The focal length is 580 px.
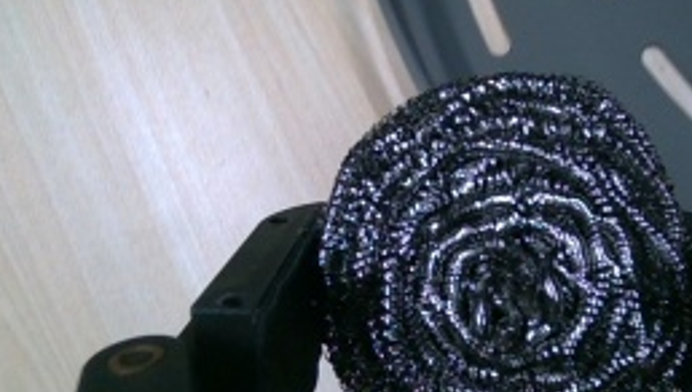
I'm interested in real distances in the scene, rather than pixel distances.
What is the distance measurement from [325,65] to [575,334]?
0.149 m

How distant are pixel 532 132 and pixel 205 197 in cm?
15.3

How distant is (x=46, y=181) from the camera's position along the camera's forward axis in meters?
0.214

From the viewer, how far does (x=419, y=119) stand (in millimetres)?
71

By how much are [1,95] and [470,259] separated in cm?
20.9

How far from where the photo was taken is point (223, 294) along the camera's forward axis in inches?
2.80

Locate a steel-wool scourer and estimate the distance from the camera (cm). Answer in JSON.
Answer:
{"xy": [505, 283], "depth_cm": 6.3}

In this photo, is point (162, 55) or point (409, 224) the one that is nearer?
point (409, 224)

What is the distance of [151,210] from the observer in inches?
8.08

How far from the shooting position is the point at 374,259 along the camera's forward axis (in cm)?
7.1

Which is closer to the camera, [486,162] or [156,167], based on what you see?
[486,162]

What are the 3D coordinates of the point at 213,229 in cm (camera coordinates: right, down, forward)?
(-4.3, 1.1, 20.0)

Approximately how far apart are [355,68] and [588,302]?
0.473 ft

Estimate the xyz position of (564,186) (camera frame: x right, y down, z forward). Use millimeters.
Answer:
(24, -1, 62)

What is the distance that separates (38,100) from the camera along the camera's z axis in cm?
21.7

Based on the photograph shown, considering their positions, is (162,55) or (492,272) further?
(162,55)

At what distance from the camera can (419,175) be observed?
0.223 ft

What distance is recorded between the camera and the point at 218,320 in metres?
0.067
